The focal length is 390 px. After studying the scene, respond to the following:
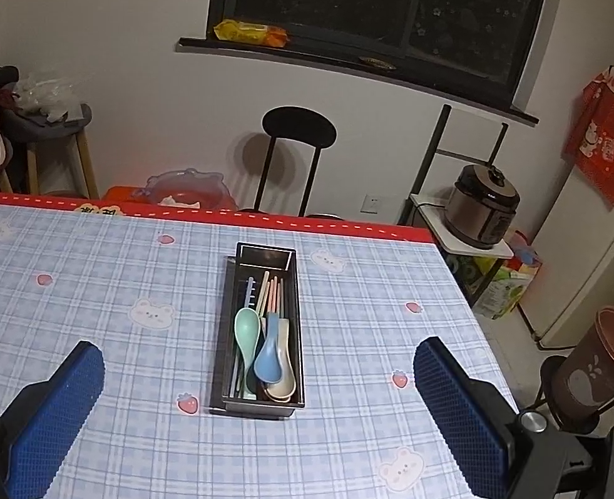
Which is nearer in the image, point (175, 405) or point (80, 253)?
point (175, 405)

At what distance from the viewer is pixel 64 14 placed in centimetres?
95.1

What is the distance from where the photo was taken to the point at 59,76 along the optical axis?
1.031 metres

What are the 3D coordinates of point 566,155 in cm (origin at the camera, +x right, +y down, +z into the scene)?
(143.4, -47.9, 171.0)

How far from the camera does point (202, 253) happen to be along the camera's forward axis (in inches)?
25.27

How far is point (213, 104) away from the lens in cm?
129.9

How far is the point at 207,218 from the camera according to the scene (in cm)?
72.1

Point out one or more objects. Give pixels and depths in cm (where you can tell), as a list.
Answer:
- blue spoon [268, 359]: 47.3 cm
- metal utensil tray [262, 326]: 53.2 cm
- plaid tablecloth [109, 354]

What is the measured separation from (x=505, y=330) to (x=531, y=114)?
108.2 cm

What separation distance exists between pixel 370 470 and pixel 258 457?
0.139m

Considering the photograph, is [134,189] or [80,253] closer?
[80,253]

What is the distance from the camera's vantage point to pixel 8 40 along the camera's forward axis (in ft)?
3.066

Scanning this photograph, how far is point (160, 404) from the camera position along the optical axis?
42.0cm

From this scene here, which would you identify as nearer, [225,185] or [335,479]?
[335,479]

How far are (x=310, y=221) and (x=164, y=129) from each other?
0.844 metres

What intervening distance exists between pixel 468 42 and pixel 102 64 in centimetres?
150.7

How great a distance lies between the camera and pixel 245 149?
1.442 meters

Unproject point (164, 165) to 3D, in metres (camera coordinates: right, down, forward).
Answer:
(-0.555, -0.329, 1.410)
